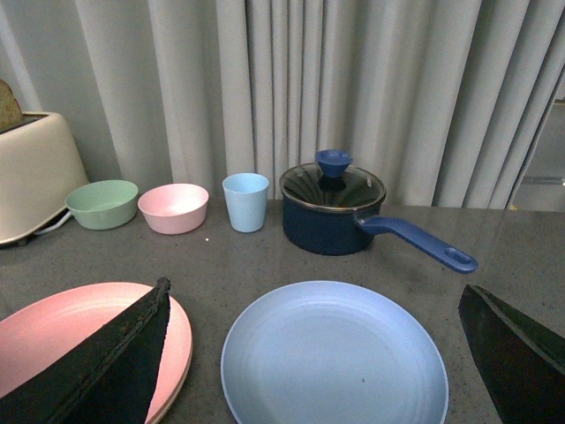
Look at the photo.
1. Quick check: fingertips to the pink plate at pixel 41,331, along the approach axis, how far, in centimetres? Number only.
20.1
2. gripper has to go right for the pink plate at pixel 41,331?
no
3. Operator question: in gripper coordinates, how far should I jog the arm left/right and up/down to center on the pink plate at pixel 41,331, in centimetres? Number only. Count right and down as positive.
(-28.4, 24.4)
